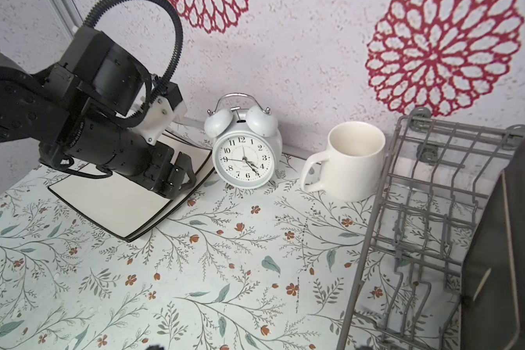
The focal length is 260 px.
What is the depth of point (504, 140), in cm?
35.6
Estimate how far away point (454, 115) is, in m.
0.387
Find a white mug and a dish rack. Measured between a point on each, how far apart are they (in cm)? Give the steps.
White mug: at (352, 158), depth ≈ 36.2 cm
Dish rack: at (446, 160), depth ≈ 41.7 cm
Gap in the image plane ≈ 16.9 cm
Depth gap = 41.7 − 36.2 = 5.5 cm
Distance = √(gap in the image plane² + depth gap²) = √(16.9² + 5.5²) = 17.8 cm
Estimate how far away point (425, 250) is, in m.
0.364
